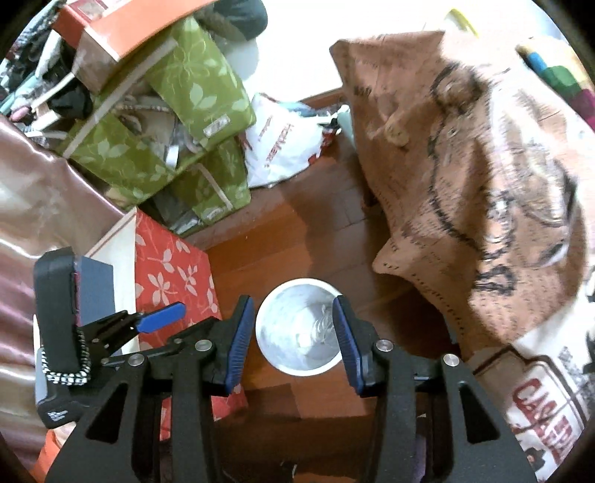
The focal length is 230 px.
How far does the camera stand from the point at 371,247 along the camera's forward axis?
600mm

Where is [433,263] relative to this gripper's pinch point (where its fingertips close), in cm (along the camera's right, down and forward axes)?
(15.3, -1.7, 8.4)

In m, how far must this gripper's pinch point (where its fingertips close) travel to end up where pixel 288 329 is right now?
0.449

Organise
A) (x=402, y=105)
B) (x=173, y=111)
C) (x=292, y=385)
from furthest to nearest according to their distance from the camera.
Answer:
(x=292, y=385) → (x=173, y=111) → (x=402, y=105)

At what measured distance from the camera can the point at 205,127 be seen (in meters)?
0.408

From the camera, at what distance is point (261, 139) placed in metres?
0.671

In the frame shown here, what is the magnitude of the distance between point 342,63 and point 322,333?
1.871 ft

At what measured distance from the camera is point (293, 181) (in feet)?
2.530

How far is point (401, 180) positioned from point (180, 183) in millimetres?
585

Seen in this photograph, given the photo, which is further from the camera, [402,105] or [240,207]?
[240,207]

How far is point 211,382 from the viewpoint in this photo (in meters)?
0.063

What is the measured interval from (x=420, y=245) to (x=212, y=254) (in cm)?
67.6

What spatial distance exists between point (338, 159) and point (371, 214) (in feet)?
0.824

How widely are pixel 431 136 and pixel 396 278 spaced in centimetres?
43.2

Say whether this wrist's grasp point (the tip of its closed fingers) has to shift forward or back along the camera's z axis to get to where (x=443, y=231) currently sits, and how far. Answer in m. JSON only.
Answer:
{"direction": "forward", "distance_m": 0.053}

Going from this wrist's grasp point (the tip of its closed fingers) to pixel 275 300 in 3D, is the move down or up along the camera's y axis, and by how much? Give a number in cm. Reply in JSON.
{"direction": "down", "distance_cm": 7.3}

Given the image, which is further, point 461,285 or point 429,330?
point 429,330

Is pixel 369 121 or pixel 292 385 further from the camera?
pixel 292 385

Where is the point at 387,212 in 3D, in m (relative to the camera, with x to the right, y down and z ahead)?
(0.153, -0.052, 0.337)

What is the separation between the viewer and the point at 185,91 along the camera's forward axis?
0.328 metres

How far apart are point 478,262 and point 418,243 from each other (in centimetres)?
6.8

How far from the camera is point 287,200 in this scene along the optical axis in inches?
29.33

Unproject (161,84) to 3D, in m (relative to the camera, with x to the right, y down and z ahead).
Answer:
(-0.236, -0.297, 0.293)

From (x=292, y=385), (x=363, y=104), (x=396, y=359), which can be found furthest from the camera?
(x=292, y=385)

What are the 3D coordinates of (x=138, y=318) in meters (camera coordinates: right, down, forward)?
(-0.144, 0.069, 0.174)

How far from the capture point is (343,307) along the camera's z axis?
105mm

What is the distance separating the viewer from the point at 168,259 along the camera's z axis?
1.694ft
